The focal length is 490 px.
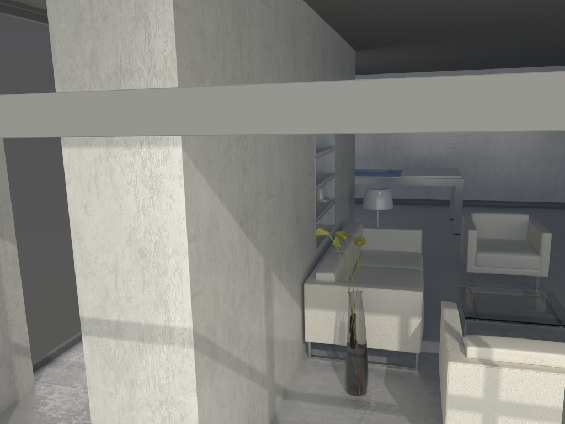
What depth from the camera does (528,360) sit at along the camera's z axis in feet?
7.42

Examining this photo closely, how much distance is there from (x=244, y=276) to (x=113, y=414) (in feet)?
2.59

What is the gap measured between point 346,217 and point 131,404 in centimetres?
390

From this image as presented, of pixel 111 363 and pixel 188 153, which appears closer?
pixel 188 153

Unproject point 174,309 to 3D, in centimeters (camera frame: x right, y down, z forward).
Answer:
(-40, 36, 180)

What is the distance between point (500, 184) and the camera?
357 inches

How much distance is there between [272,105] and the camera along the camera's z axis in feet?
1.58

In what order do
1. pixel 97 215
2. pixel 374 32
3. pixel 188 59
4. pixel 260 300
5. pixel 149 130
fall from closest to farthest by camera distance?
pixel 149 130 < pixel 188 59 < pixel 97 215 < pixel 260 300 < pixel 374 32

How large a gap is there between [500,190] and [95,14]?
879cm

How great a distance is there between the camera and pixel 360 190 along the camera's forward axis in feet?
32.1

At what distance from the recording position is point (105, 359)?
1.93m

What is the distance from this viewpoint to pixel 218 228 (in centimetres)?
200

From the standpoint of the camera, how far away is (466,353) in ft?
7.69

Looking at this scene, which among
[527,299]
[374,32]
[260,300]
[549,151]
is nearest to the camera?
[260,300]

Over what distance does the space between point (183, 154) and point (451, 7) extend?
281 centimetres

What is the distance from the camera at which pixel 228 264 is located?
2112 mm

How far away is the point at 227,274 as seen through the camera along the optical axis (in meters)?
2.10

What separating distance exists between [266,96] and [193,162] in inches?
51.8

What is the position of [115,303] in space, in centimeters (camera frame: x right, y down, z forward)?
(-64, 35, 186)

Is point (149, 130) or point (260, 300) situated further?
point (260, 300)

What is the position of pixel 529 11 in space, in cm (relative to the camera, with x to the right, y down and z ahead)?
(193, -156, 382)

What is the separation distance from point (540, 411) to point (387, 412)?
925 millimetres

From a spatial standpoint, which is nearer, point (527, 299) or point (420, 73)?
point (527, 299)
